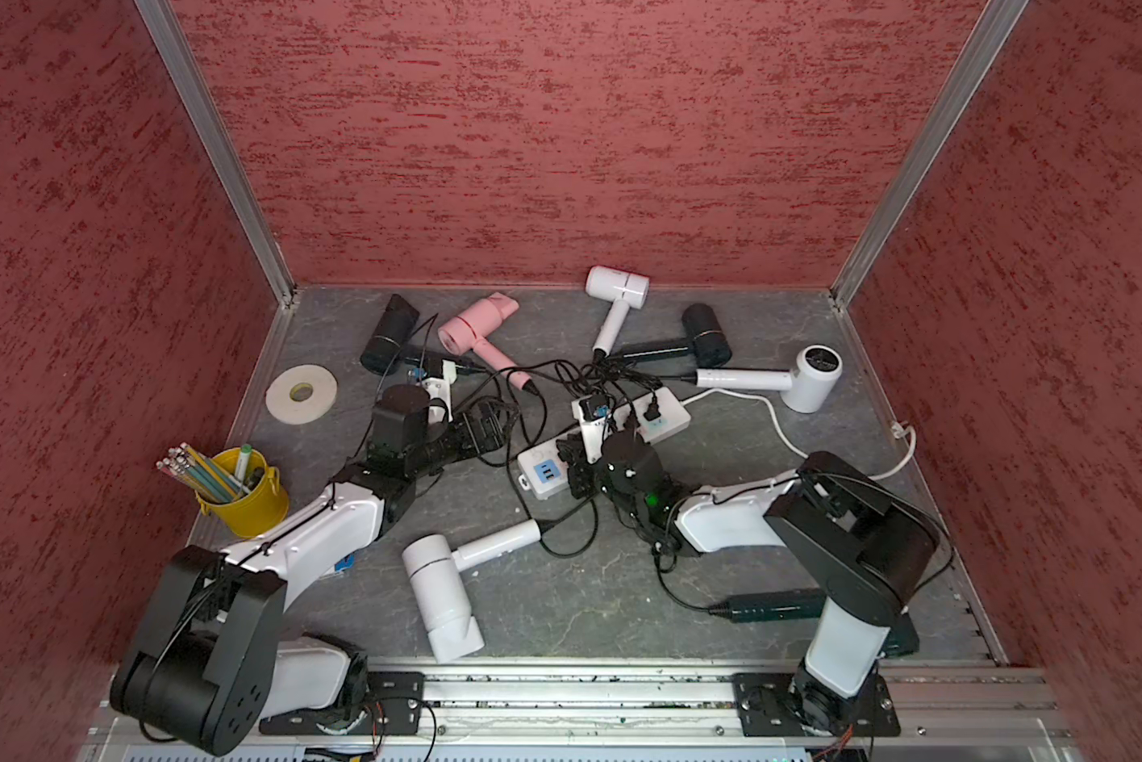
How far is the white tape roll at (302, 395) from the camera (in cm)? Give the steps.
Edge pixels: (267, 395), (336, 395)
Physical size ~ 12.2 cm
Apparent size = 336 - 267 = 69 px
Focal length ~ 580 px
Depth = focal length * physical size / apparent size = 580 * 12.2 / 69 = 102.6 cm
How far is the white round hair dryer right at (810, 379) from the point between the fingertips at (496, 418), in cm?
53.4
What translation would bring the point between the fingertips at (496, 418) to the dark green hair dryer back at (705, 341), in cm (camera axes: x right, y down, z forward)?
37.3, -11.7, 21.2
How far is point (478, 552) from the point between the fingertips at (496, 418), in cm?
19.3
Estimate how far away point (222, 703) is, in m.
0.412
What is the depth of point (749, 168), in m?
1.035
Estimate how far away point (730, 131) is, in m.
0.977
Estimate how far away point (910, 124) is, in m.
0.980
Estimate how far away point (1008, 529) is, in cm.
83.6
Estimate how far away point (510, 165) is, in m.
1.029
